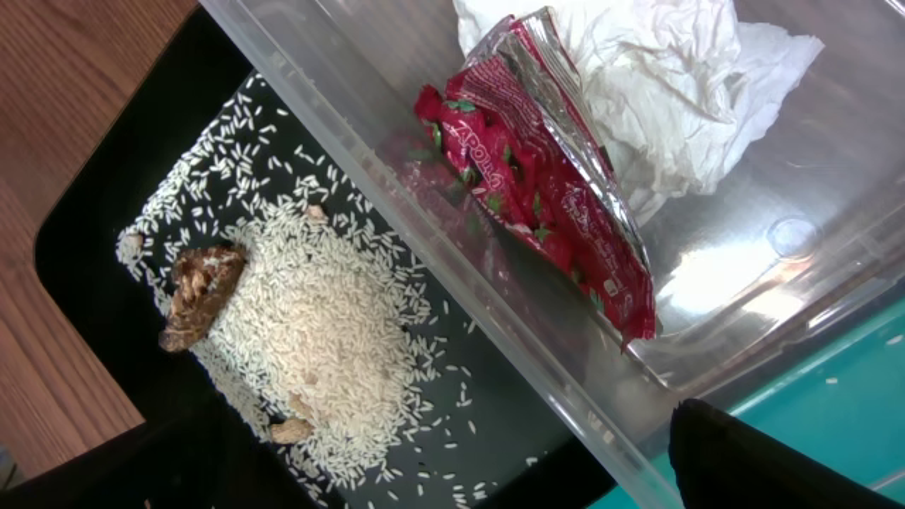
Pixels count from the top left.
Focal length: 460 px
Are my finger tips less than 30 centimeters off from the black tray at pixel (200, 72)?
Yes.
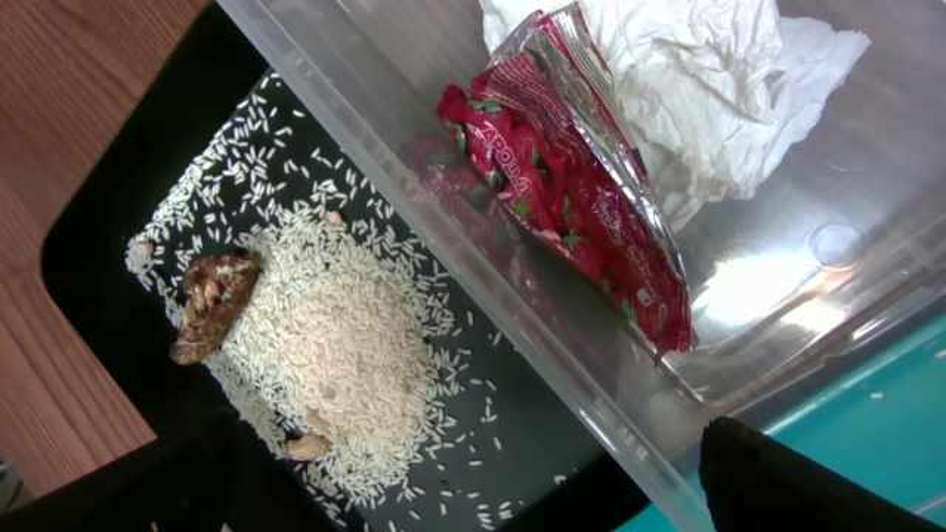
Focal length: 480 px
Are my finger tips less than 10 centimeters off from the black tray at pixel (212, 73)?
No.
